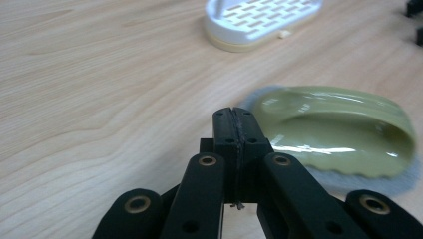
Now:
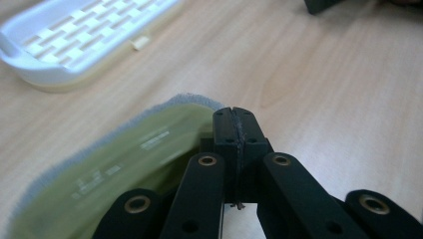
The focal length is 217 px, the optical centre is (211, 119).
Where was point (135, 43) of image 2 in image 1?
[282, 32]
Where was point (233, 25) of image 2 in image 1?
[352, 38]
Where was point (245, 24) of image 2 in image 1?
[362, 40]
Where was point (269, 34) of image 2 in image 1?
[381, 51]
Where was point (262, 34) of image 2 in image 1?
[375, 50]
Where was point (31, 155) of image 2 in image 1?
[213, 84]
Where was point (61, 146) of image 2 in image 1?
[232, 84]
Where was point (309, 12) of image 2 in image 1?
[417, 43]
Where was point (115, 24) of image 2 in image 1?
[270, 16]
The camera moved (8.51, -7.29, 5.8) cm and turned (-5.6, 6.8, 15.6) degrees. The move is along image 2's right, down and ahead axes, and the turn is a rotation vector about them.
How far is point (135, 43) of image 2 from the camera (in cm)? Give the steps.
In image 1: (282, 32)
Lens distortion: small
Corrected for the turn = (282, 32) rotated by (5.6, -6.8, -15.6) degrees = (228, -4)
Shift in x = 228 - 135 = 93 px
Pixels from centre = 228 - 211 = 17 px
Depth = (focal length * move right - pixels from centre * move ahead) / shift = (217 * 8.51 - 17 * 5.8) / 93 = (1846.67 - 98.6) / 93 = 1748.07 / 93 = 18.8 cm
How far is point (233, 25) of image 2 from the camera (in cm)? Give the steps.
In image 1: (352, 38)
Lens distortion: small
Corrected for the turn = (352, 38) rotated by (5.6, -6.8, -15.6) degrees = (295, -13)
Shift in x = 295 - 233 = 62 px
Pixels from centre = 295 - 211 = 84 px
Depth = (focal length * move right - pixels from centre * move ahead) / shift = (217 * 8.51 - 84 * 5.8) / 62 = (1846.67 - 487.2) / 62 = 1359.47 / 62 = 21.9 cm
